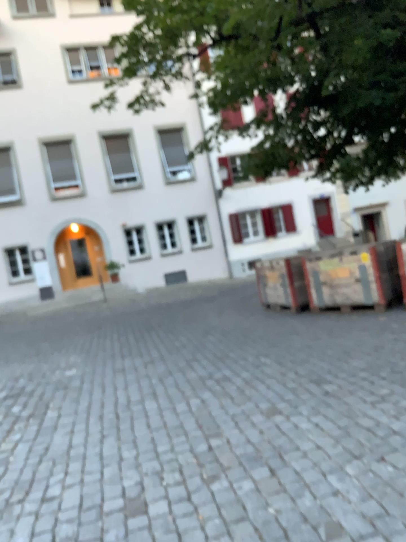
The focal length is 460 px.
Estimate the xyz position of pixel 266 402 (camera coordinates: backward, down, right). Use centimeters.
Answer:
(-373, 111, 52)

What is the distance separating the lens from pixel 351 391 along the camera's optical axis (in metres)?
3.67

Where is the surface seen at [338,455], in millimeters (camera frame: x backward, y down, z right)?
(-2688, 1112, 798)

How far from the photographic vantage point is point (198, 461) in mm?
2877

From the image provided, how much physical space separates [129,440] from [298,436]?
1.24 metres

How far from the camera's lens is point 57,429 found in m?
3.85

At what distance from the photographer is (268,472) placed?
262 cm

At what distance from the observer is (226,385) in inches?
171

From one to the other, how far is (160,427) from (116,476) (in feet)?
2.34

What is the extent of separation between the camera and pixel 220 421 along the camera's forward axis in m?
3.48

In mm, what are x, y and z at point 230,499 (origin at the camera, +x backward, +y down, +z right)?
(-2410, 1230, 149)

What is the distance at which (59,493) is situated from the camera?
277cm

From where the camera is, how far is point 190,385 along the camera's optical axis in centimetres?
453

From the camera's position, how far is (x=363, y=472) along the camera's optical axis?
8.10 ft
